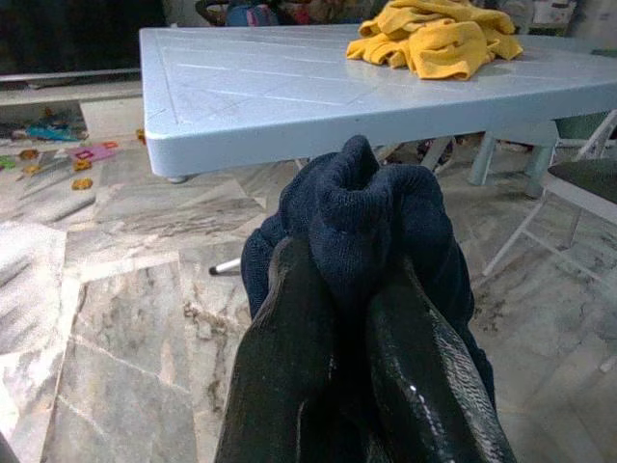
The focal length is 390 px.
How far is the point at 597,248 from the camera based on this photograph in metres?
1.419

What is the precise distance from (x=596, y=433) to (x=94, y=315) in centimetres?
128.0

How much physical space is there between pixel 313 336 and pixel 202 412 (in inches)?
36.96

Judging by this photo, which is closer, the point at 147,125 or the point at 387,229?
the point at 387,229

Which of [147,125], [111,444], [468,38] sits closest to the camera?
[147,125]

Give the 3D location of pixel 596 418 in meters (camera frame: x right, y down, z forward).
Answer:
(0.659, 0.431, 0.903)

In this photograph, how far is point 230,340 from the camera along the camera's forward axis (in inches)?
40.87

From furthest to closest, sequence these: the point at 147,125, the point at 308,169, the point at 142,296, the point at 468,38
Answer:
the point at 142,296 > the point at 468,38 > the point at 147,125 > the point at 308,169

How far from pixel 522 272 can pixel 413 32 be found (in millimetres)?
1019

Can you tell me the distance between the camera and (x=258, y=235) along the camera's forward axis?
0.415 feet

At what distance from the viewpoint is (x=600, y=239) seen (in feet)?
4.809

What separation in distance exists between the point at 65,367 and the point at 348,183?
3.714ft

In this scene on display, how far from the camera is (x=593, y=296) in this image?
1.219 meters

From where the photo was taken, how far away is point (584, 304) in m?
1.191

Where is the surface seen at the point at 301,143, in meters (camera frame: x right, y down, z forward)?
(-0.009, -0.090, 0.405)

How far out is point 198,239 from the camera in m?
1.399

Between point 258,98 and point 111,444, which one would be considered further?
point 111,444

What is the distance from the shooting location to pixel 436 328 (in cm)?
6.3

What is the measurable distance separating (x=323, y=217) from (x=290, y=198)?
0.123ft

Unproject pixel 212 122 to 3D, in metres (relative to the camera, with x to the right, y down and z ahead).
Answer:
(-0.096, -0.108, 0.390)

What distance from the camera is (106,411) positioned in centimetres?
88.1

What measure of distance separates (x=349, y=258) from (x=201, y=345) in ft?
3.419

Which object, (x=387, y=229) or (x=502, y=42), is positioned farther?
(x=502, y=42)
